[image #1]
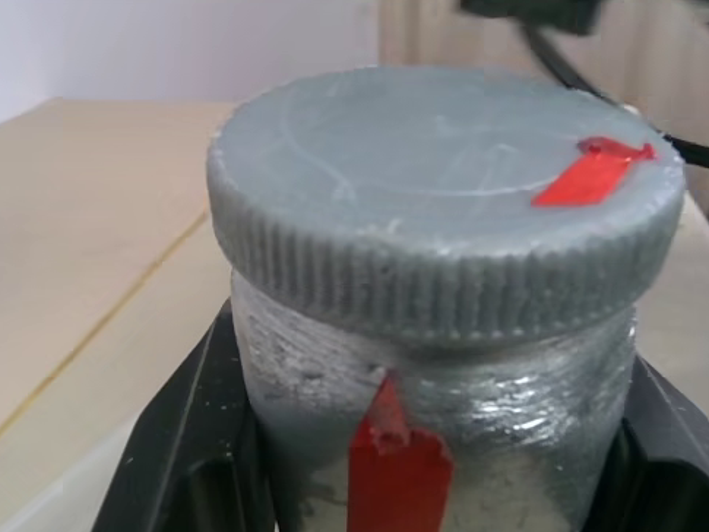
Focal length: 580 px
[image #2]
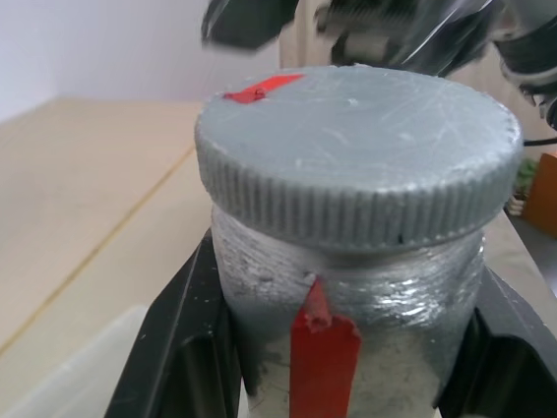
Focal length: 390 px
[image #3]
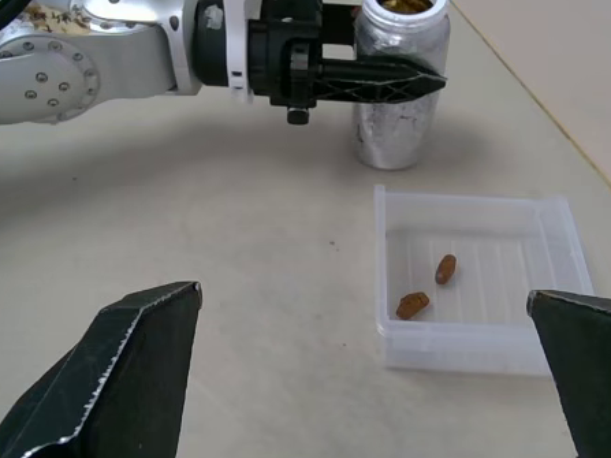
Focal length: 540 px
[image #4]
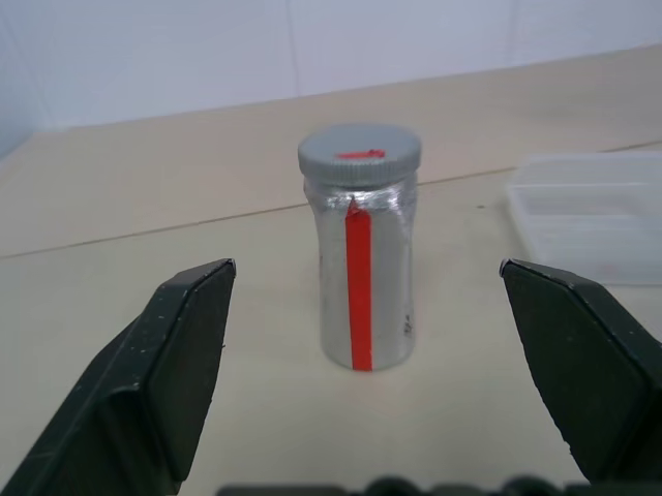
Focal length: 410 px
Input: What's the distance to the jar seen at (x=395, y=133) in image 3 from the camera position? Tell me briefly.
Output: Maybe 33.4 centimetres.
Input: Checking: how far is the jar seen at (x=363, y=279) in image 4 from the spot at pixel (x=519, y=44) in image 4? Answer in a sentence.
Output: I'd say 72.9 centimetres.
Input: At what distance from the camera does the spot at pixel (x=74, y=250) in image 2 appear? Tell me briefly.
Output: 36.1 centimetres or so.
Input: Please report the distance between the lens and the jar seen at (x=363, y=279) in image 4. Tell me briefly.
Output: Maybe 18.3 centimetres.
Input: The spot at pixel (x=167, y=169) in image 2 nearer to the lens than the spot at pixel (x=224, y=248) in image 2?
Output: no
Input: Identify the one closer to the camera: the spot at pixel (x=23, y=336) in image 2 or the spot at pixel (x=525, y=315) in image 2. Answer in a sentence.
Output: The spot at pixel (x=525, y=315) in image 2 sits closer.
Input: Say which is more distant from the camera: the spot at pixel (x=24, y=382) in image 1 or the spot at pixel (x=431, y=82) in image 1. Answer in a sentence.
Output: The farther one is the spot at pixel (x=24, y=382) in image 1.
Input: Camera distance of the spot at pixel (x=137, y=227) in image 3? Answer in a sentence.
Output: The spot at pixel (x=137, y=227) in image 3 sits about 32.8 centimetres away.
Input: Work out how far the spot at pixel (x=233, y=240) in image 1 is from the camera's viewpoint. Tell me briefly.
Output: 5.5 centimetres, roughly.
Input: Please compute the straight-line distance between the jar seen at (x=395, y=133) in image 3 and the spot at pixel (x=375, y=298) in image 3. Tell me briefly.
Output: Around 10.7 centimetres, point to point.
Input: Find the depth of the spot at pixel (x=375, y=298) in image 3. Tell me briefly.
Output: Looks like 29.4 centimetres.
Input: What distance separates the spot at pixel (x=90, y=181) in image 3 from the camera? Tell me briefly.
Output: 35.3 centimetres from the camera.
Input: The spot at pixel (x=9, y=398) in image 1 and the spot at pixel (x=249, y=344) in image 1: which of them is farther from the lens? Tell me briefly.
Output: The spot at pixel (x=9, y=398) in image 1.
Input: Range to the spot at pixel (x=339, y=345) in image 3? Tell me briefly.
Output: Around 27.6 centimetres.
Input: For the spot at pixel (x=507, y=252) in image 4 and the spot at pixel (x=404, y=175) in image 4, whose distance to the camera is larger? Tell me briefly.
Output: The spot at pixel (x=507, y=252) in image 4, by depth.
